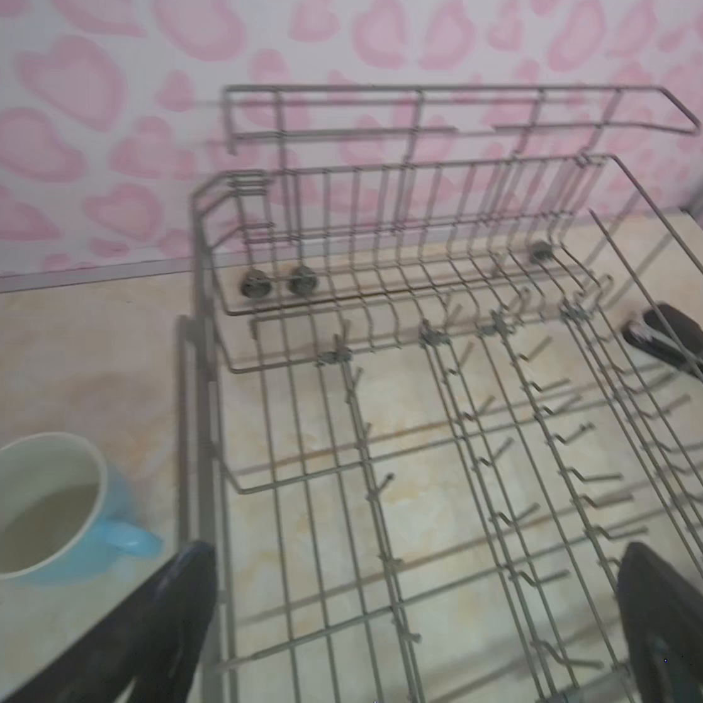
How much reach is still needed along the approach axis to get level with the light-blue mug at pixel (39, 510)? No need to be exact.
17 cm

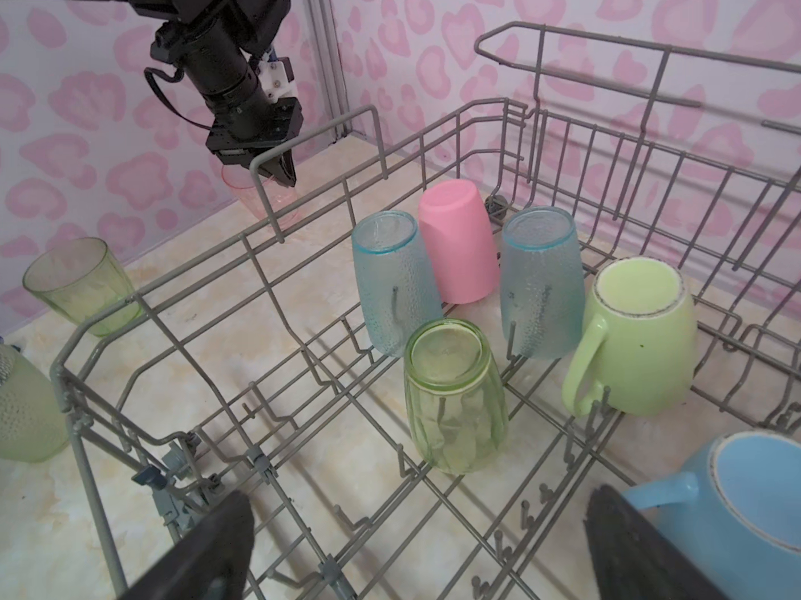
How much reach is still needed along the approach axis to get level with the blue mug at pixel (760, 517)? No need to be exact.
5 cm

